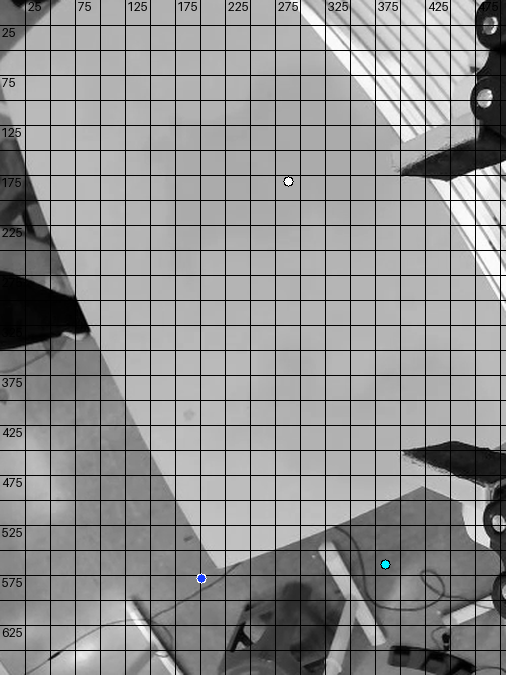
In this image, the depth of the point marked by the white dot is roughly 69cm.
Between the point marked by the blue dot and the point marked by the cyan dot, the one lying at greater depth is the point marked by the blue dot.
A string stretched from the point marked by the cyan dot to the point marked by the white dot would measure 141cm.
